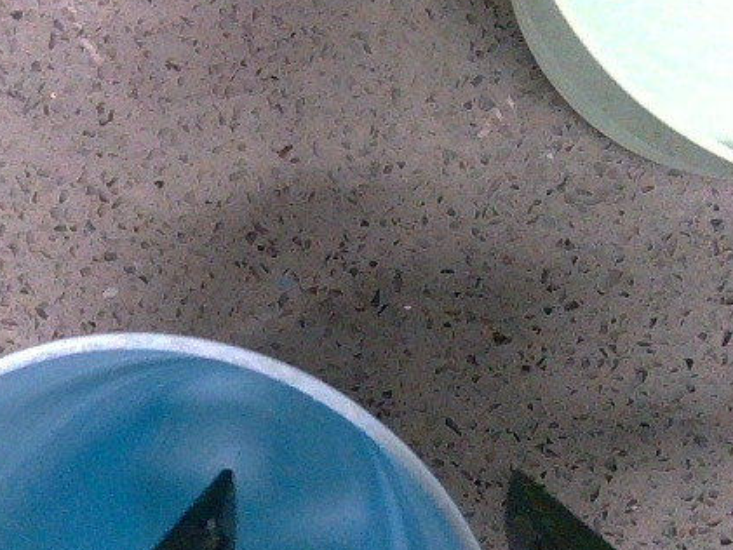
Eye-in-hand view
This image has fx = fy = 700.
The spot at pixel <408, 347> has a depth from the camera of 0.148 m.
The spot at pixel <147, 68> is at a depth of 0.149 m.
From the viewpoint of this photo, the spot at pixel <528, 136> is 0.152 m away.
The spot at pixel <517, 9> sits 0.141 m from the camera.
